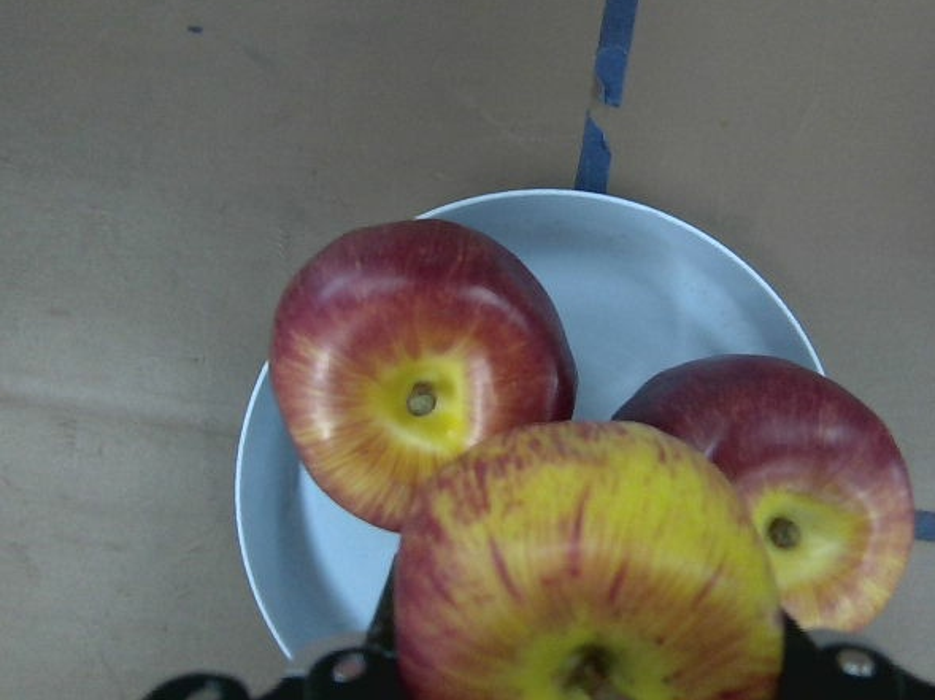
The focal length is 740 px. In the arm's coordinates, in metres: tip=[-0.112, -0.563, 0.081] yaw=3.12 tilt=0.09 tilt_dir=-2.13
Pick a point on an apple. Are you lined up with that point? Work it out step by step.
Apple: at (816, 467)
Where the gripper would land: (565, 586)
Error right in the picture ≈ 0.061 m
Error up in the picture ≈ 0.021 m
Picture right, in the arm's axes = (cos(yaw), sin(yaw)) = (cos(3.12), sin(3.12)) = (-1.000, 0.022)
Picture up, in the arm's axes = (-sin(yaw), cos(yaw)) = (-0.022, -1.000)
Move = error right · picture right + error up · picture up = 0.061 · (-1.000, 0.022) + 0.021 · (-0.022, -1.000) = (-0.061, -0.020) m
Target = tip + move = (-0.112, -0.563) + (-0.061, -0.020) = (-0.173, -0.583) m
Distance to move = √((-0.061)² + (-0.020)²) = 0.064 m
Lined up (within 0.02 m)? 0.064 ≥ 0.02, so no
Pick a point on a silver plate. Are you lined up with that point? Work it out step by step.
Silver plate: at (651, 296)
Where the gripper would land: (565, 586)
Error right in the picture ≈ 0.037 m
Error up in the picture ≈ 0.062 m
Picture right, in the arm's axes = (cos(yaw), sin(yaw)) = (cos(3.12), sin(3.12)) = (-1.000, 0.022)
Picture up, in the arm's axes = (-sin(yaw), cos(yaw)) = (-0.022, -1.000)
Move = error right · picture right + error up · picture up = 0.037 · (-1.000, 0.022) + 0.062 · (-0.022, -1.000) = (-0.038, -0.061) m
Target = tip + move = (-0.112, -0.563) + (-0.038, -0.061) = (-0.150, -0.624) m
Distance to move = √((-0.038)² + (-0.061)²) = 0.072 m
Lined up (within 0.02 m)? 0.072 ≥ 0.02, so no
